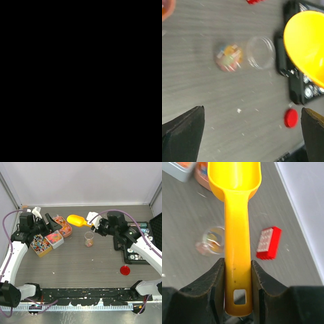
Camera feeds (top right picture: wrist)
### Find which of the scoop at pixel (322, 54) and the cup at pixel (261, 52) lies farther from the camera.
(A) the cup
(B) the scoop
A

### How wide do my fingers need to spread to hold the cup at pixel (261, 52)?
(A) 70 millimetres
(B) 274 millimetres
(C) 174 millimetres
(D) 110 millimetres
A

